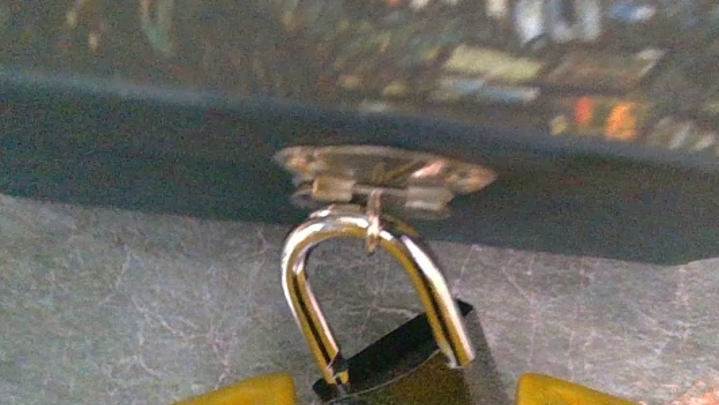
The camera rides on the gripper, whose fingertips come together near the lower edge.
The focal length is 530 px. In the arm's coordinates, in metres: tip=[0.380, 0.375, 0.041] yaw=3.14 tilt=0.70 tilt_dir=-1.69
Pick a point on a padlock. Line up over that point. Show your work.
Padlock: at (417, 404)
Going straight down, the gripper lands at: (408, 399)
Offset right in the image ≈ 0.001 m
Offset up in the image ≈ 0.001 m
Image right, in the arm's axes = (cos(yaw), sin(yaw)) = (cos(3.14), sin(3.14)) = (-1.000, 0.002)
Image up, in the arm's axes = (-sin(yaw), cos(yaw)) = (-0.002, -1.000)
Move = offset right × image right + offset up × image up = 0.001 × (-1.000, 0.002) + 0.001 × (-0.002, -1.000) = (-0.001, -0.001) m
Target = tip + move = (0.380, 0.375) + (-0.001, -0.001) = (0.379, 0.374) m
Length of the move = √((-0.001)² + (-0.001)²) = 0.001 m
Lined up before the move (within 0.02 m)? 0.001 < 0.02, so yes
